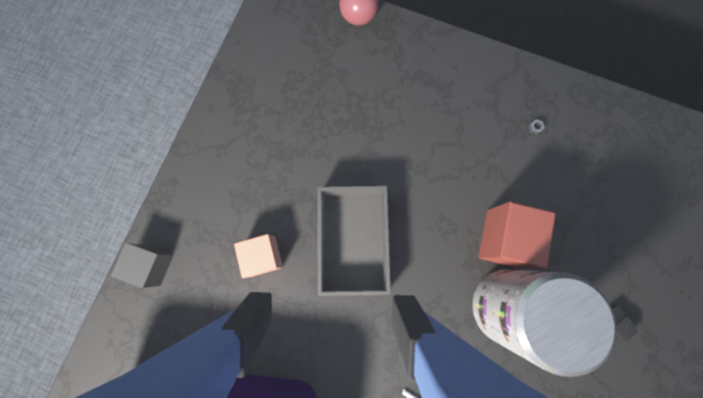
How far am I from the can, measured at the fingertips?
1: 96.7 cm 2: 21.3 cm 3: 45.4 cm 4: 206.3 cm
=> 2
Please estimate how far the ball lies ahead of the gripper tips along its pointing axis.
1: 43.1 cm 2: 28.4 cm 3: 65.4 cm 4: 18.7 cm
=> 2
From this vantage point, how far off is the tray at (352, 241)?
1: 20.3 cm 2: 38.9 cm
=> 2
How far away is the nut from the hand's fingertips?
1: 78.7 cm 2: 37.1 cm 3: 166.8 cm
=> 2
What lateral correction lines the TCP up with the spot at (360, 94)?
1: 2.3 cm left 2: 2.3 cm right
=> 2
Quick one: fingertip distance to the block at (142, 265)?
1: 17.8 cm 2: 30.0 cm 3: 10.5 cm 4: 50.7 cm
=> 2
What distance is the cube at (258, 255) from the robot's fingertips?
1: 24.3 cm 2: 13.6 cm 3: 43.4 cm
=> 1
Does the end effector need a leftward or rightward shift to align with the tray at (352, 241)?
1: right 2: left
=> 1
